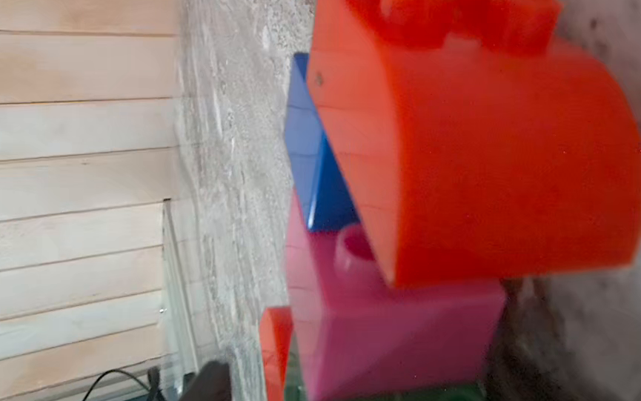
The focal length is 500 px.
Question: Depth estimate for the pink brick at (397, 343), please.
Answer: 0.08 metres

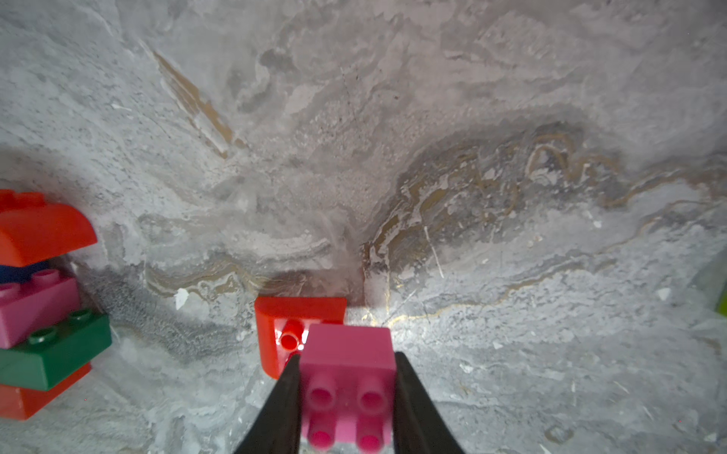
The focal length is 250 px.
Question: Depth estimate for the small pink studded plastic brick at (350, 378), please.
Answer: 0.07 metres

